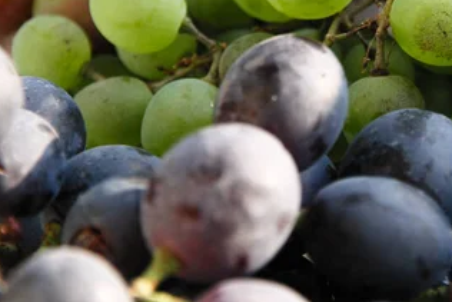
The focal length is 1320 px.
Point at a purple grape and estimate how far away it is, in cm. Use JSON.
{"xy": [222, 202], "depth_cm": 16.3}
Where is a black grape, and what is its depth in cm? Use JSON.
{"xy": [418, 156], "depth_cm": 20.0}
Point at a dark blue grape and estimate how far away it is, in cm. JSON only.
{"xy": [378, 238], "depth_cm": 18.2}
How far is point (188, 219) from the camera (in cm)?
16.4
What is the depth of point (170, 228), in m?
0.164
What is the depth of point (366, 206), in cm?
18.4
